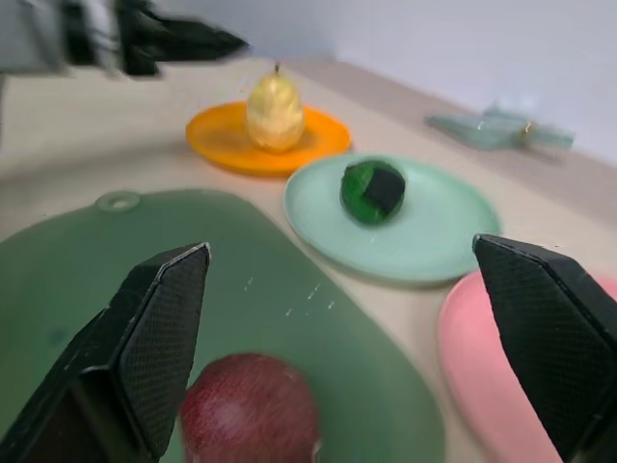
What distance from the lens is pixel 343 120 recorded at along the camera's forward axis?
1.876ft

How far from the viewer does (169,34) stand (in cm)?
30.8

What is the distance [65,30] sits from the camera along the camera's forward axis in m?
0.286

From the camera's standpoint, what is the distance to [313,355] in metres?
0.230

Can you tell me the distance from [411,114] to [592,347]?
62.0 centimetres

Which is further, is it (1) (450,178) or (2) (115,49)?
(1) (450,178)

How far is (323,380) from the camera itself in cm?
21.7

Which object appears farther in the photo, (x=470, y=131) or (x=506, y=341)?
(x=470, y=131)

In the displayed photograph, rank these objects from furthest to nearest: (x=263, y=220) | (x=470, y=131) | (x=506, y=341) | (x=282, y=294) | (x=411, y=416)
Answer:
(x=470, y=131), (x=263, y=220), (x=282, y=294), (x=411, y=416), (x=506, y=341)

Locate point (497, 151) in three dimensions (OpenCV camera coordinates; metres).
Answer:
(0.273, -0.111, 0.534)

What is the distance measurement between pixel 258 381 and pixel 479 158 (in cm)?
46.1

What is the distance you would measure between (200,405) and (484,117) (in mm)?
606

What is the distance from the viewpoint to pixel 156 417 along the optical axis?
6.7 centimetres

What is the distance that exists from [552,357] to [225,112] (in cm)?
50.0

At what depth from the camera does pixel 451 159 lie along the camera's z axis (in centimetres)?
49.5

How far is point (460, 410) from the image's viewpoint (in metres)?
0.210

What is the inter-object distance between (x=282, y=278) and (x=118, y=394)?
22.5cm

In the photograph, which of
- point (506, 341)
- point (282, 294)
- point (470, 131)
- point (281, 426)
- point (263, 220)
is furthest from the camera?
point (470, 131)

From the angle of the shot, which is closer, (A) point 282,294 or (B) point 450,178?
(A) point 282,294

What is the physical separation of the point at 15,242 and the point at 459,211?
0.380 meters

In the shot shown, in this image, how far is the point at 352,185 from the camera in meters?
0.331

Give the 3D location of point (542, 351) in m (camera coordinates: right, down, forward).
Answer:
(0.046, 0.023, 0.073)

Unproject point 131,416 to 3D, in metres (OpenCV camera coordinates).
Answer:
(-0.027, 0.030, 0.060)
